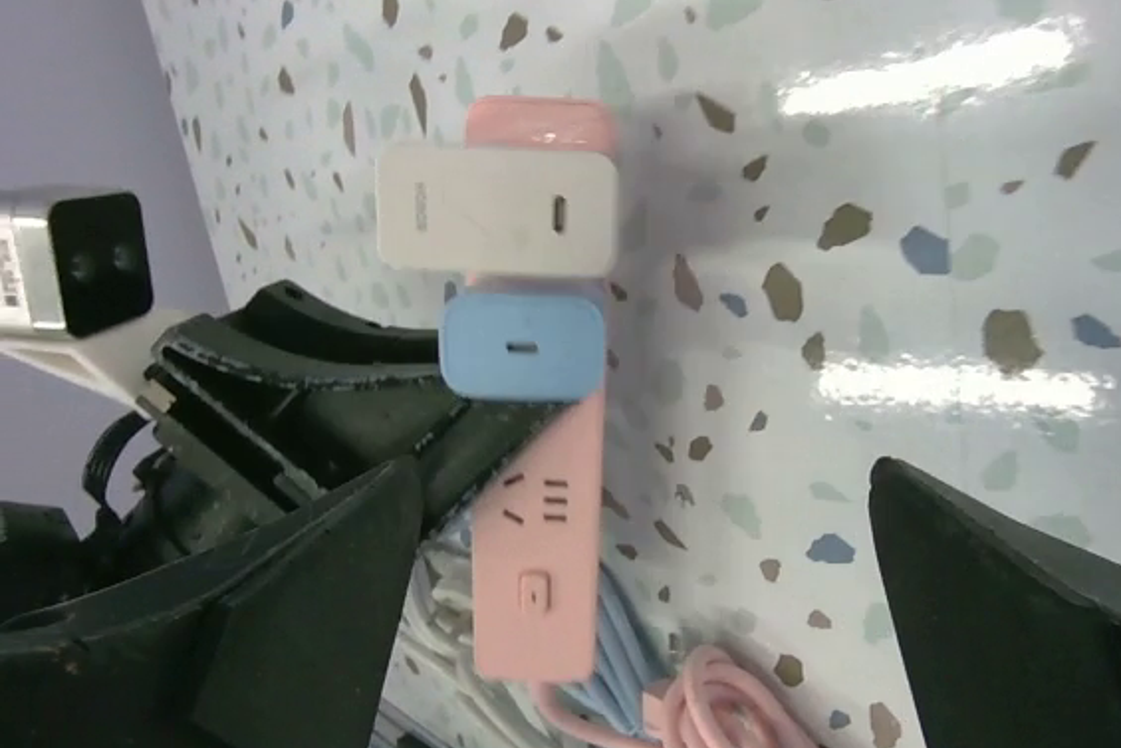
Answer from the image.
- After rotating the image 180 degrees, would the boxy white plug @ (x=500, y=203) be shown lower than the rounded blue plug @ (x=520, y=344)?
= yes
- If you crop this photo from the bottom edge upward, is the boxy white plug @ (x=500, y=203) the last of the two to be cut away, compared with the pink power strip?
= yes
